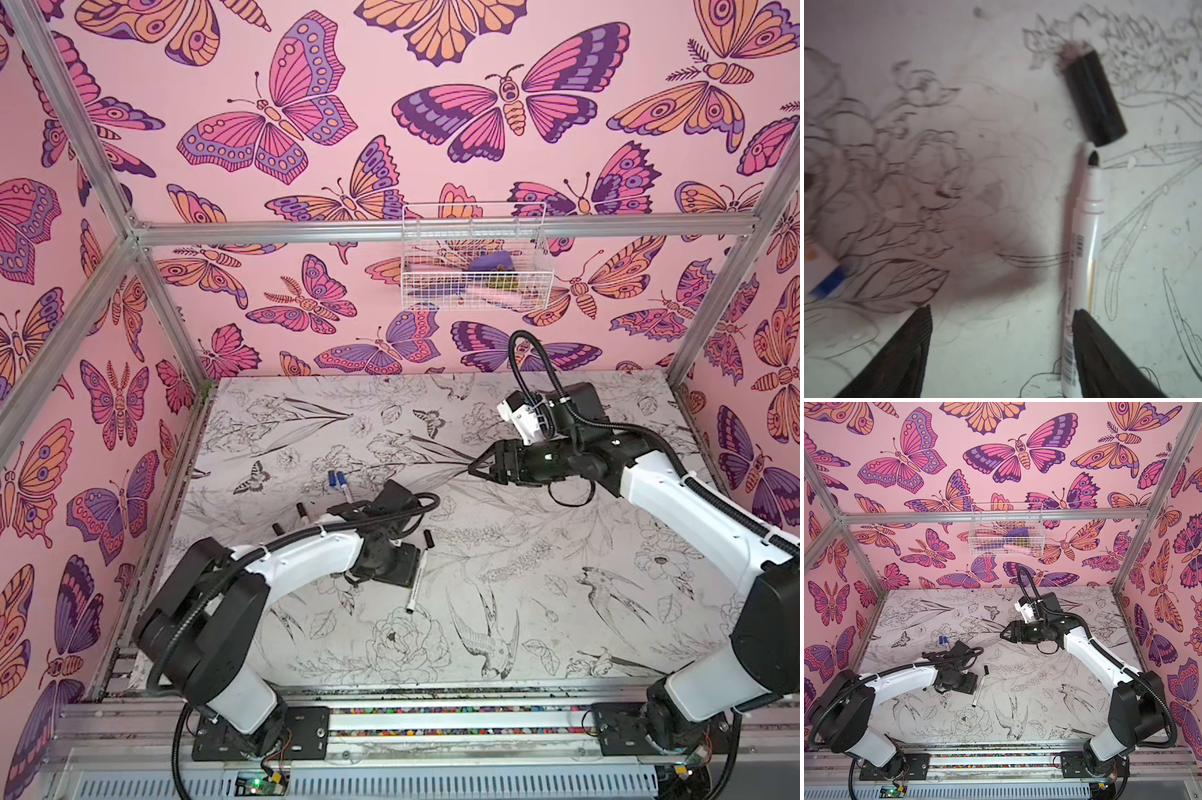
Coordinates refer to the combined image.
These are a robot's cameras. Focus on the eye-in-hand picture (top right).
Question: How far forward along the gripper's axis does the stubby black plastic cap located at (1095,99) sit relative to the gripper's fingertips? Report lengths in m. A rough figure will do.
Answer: 0.03 meters

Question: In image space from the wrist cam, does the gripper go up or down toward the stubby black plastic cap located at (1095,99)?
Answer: Up

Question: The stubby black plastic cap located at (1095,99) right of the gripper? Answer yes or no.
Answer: Yes

